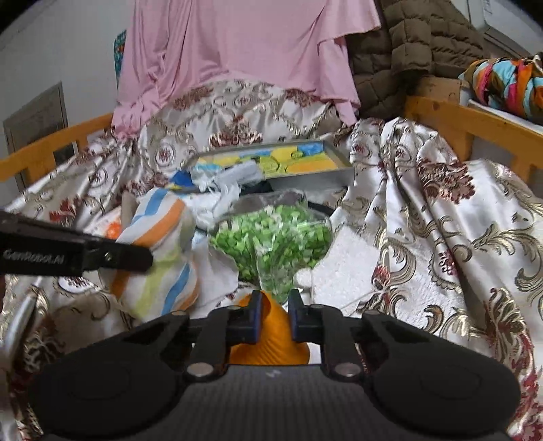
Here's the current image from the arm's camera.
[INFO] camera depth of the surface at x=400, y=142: 47 cm
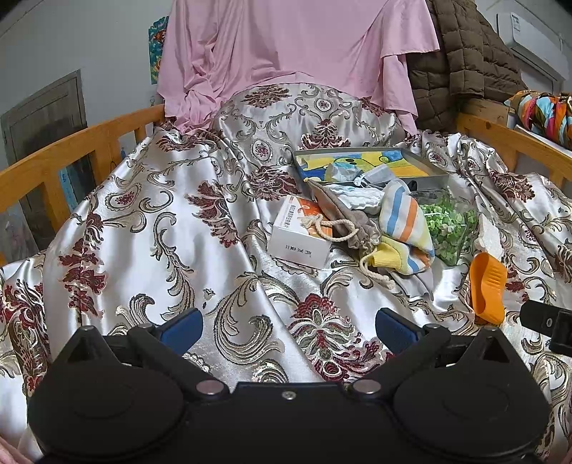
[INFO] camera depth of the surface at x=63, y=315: 18 cm
